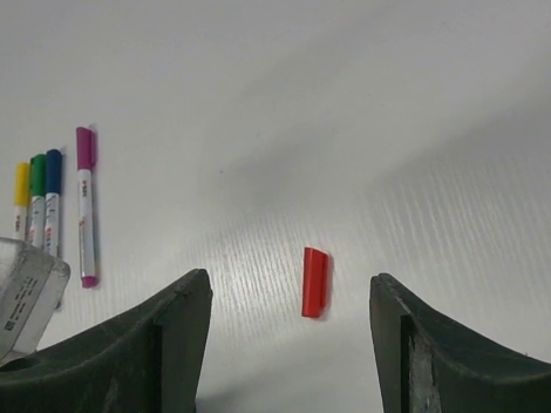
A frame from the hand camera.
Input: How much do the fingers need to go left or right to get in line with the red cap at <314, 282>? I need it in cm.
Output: 0.7 right
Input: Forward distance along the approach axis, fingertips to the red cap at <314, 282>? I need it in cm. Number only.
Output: 6.7
